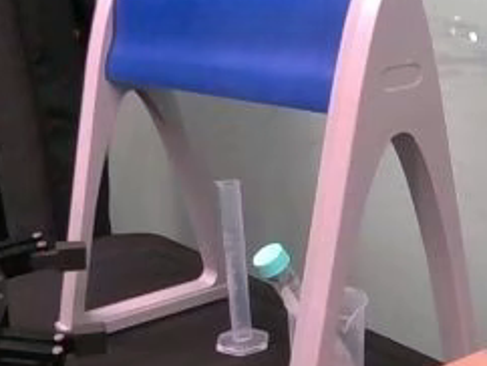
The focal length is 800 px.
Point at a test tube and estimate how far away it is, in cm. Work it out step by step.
Location: (238, 340)
Edges: (241, 188), (241, 354)
Size in the image = 354 - 188 = 166 px
Real size ≈ 13.0 cm
Depth = focal length · real size / size in the image = 800 · 13.0 / 166 = 62.7 cm
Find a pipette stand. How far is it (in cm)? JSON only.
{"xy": [337, 47], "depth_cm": 40.1}
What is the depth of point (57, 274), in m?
0.803
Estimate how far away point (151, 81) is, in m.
0.551
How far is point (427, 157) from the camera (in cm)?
42.3
